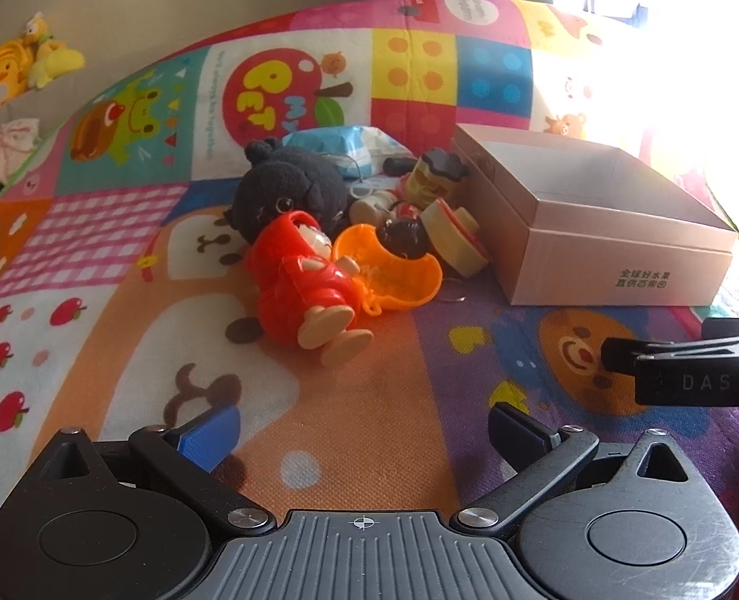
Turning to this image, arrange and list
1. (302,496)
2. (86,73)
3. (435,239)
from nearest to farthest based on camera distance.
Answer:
1. (302,496)
2. (435,239)
3. (86,73)

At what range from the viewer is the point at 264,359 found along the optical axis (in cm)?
18.7

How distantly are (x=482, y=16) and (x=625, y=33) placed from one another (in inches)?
10.24

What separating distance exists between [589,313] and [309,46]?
0.394 m

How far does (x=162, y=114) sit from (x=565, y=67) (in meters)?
0.500

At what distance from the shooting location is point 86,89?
2.525 feet

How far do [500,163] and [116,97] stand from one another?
457 mm

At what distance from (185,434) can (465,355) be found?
14.0 cm

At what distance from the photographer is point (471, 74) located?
39.2cm

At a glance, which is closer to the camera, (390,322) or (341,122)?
(390,322)

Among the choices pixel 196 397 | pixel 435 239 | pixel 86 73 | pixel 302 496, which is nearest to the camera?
pixel 302 496

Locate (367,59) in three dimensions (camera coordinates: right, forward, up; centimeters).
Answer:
(-0.1, 37.9, 27.0)

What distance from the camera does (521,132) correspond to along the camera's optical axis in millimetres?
339

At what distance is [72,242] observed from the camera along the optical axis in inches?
11.74

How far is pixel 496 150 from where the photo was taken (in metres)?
0.351

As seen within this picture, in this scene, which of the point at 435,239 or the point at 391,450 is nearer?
the point at 391,450

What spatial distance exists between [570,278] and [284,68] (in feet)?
1.195

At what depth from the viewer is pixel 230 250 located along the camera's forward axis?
10.71 inches

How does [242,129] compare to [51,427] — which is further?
[242,129]

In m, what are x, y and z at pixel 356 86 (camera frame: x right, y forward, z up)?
(-0.013, 0.387, 0.237)

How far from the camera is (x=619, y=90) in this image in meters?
0.404

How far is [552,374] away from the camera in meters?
0.182

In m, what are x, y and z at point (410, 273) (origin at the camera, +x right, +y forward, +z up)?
(0.023, 0.217, 0.015)
